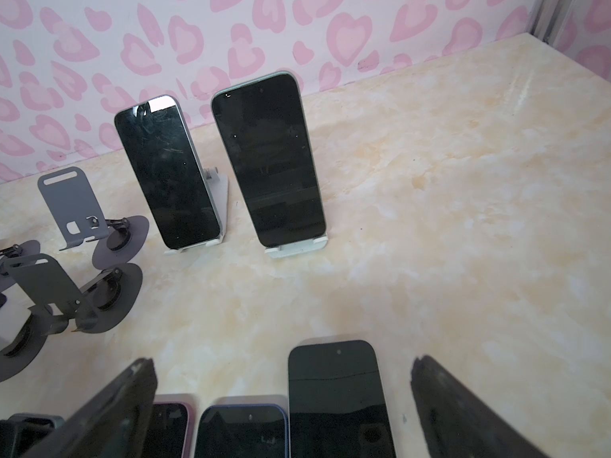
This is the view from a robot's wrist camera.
Distance from the claw tips to the white stand near (305,246) is estimated at 7 in.
To face the dark phone near (337,407) head-on, the arm should shift in its camera frame down.
The gripper's remaining advance to be level with the dark phone near (337,407) is 2 in.
